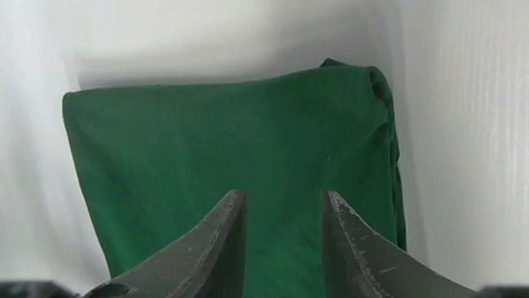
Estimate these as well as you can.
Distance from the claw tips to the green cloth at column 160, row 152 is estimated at 21.0 centimetres.
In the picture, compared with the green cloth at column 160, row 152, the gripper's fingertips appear lower.
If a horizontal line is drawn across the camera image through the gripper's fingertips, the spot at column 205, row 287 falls below it.
